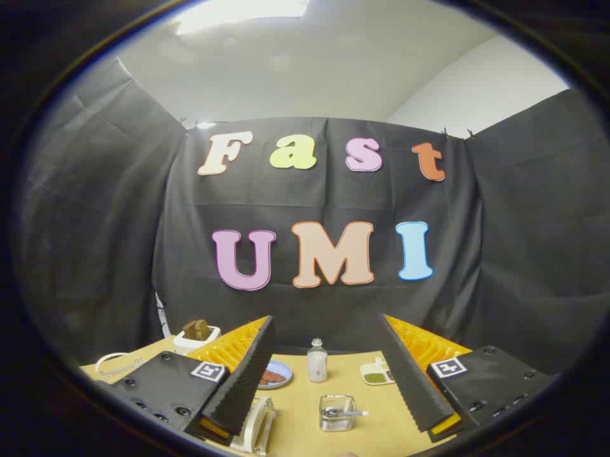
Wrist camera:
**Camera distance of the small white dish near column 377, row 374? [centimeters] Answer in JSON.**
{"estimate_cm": 49.8}

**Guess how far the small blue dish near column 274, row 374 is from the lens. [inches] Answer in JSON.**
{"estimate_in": 21.3}

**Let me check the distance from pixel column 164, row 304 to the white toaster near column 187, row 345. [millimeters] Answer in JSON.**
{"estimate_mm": 635}

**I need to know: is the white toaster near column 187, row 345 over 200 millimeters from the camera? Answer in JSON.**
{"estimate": true}

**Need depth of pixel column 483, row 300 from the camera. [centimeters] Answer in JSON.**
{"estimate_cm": 72.9}

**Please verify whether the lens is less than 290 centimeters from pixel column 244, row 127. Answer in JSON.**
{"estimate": true}

